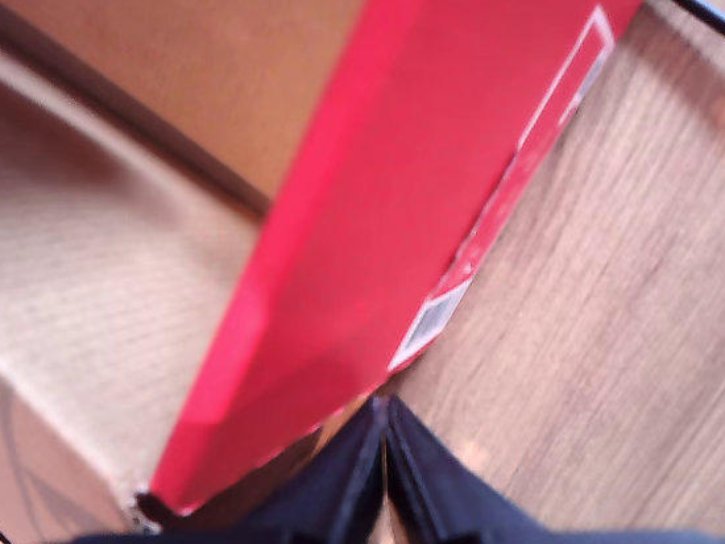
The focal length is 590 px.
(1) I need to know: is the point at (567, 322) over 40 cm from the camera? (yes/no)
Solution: no
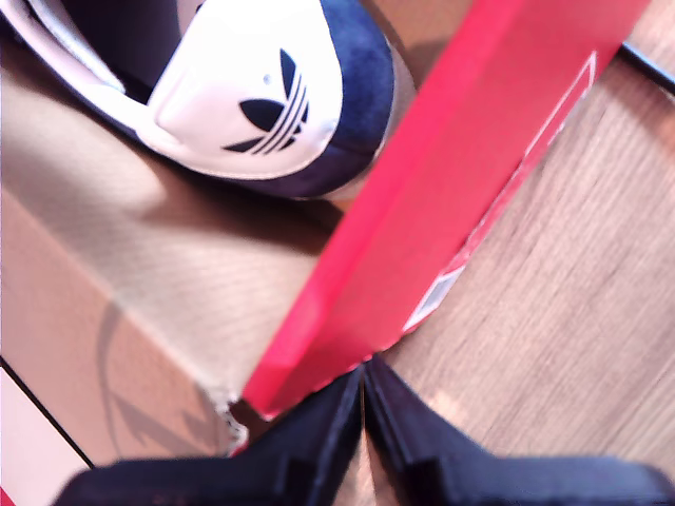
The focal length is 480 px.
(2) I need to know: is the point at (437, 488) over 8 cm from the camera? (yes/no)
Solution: no
